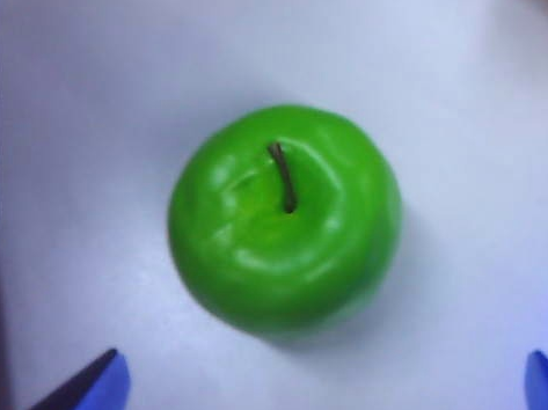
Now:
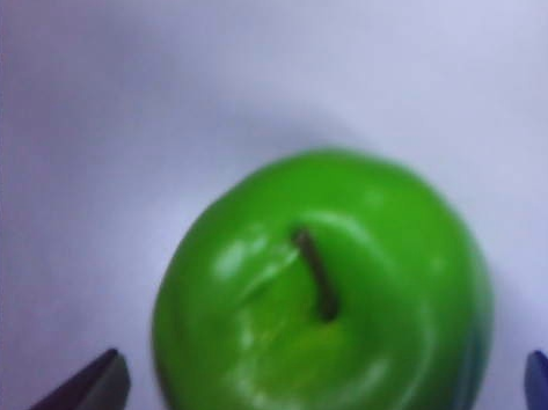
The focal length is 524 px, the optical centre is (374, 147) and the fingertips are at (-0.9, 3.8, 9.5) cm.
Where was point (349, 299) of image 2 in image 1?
[304, 195]
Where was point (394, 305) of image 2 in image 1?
[333, 200]
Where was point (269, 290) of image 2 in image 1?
[251, 183]
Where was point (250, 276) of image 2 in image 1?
[239, 172]
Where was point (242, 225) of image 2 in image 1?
[234, 143]
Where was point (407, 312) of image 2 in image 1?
[341, 206]
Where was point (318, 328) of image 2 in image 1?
[281, 214]
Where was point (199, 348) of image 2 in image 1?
[203, 215]
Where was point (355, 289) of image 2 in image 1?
[308, 187]
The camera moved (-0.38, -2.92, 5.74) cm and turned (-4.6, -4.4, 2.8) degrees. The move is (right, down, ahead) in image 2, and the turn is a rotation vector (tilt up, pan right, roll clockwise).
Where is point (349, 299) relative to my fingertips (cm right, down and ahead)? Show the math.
Match in image 1: (304, 195)
Lens distortion: small
Without the rotation = (304, 195) rotated by (4.6, 4.4, -2.8) degrees = (346, 155)
Shift in y = 155 - 299 = -144 px
Pixels from centre = 155 - 147 = 8 px
Depth = (focal length * move down - pixels from centre * move ahead) / shift = (524 * (-2.92) - 8 * 5.74) / (-144) = (-1530.08 - 45.92) / (-144) = -1576 / (-144) = 10.9 cm
Right of the camera = (x - centre x) * depth / focal length = (349 - 374) * 10.9 / 524 = -0.5 cm
Down from the camera = (y - centre y) * depth / focal length = (299 - 147) * 10.9 / 524 = 3.2 cm
Offset = (right, down, depth) - fingertips = (-0.5, 3.2, 10.9) - (-0.9, 3.8, 9.5) = (0.4, -0.6, 1.4) cm
Between the fingers? no
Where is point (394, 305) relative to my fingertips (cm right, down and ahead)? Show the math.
Match in image 1: (333, 200)
Lens distortion: small
Without the rotation = (333, 200) rotated by (4.6, 4.4, -2.8) degrees = (375, 159)
Shift in y = 159 - 305 = -146 px
Pixels from centre = 159 - 147 = 12 px
Depth = (focal length * move down - pixels from centre * move ahead) / shift = (524 * (-2.92) - 12 * 5.74) / (-146) = (-1530.08 - 68.88) / (-146) = -1598.96 / (-146) = 11.0 cm
Right of the camera = (x - centre x) * depth / focal length = (394 - 374) * 11.0 / 524 = 0.4 cm
Down from the camera = (y - centre y) * depth / focal length = (305 - 147) * 11.0 / 524 = 3.3 cm
Offset = (right, down, depth) - fingertips = (0.4, 3.3, 11.0) - (-0.9, 3.8, 9.5) = (1.3, -0.5, 1.5) cm
Between the fingers? no
